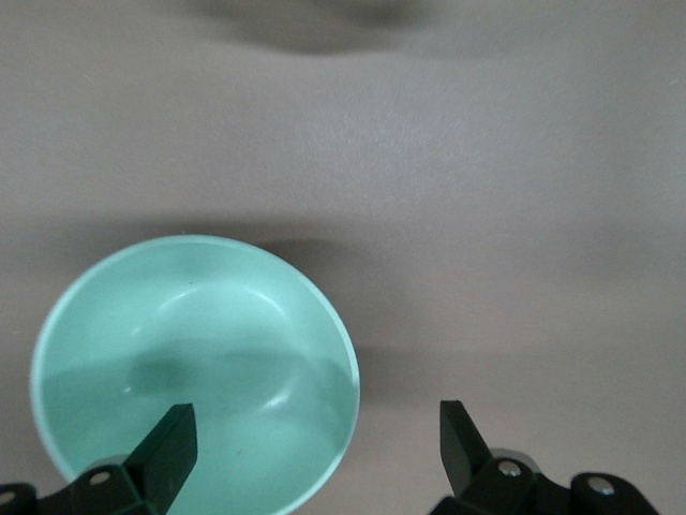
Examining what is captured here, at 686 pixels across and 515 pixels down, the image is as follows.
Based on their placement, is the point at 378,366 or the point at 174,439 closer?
the point at 174,439

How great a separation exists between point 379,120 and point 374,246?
0.207 feet

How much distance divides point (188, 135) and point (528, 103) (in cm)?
17.2

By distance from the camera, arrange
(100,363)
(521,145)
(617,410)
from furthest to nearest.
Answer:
(617,410) > (521,145) > (100,363)

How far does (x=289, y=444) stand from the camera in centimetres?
20.0

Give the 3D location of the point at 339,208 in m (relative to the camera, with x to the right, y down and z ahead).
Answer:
(-0.003, -0.026, 0.212)

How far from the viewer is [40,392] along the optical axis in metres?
0.171

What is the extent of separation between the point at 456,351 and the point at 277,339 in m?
0.097

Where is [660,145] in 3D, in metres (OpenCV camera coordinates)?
(0.167, -0.060, 0.218)

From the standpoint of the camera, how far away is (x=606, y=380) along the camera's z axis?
234mm

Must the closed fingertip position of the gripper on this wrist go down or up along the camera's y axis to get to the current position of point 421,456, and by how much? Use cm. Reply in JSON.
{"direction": "down", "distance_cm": 5.1}

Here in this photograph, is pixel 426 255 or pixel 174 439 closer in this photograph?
pixel 174 439

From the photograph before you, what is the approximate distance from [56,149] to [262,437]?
173mm

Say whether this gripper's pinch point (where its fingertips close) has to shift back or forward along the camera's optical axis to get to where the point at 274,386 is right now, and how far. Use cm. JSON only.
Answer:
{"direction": "forward", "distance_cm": 4.9}

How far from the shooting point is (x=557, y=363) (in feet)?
0.757

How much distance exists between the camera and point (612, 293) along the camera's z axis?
227 millimetres

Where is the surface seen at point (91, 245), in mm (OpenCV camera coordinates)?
(-127, -7, 206)

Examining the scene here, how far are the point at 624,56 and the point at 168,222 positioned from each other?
246 millimetres

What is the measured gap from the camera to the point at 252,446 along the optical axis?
20.5 centimetres

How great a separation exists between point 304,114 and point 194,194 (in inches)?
2.67

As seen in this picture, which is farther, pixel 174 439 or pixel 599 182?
pixel 599 182

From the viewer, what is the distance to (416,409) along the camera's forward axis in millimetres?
228

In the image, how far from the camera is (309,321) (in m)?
0.202

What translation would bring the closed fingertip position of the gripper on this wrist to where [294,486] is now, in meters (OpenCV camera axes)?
(-0.012, 0.042, 0.021)

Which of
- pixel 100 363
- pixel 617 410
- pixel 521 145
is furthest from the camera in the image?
pixel 617 410

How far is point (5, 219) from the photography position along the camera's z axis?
201 millimetres

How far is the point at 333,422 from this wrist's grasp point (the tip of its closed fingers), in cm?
3.3
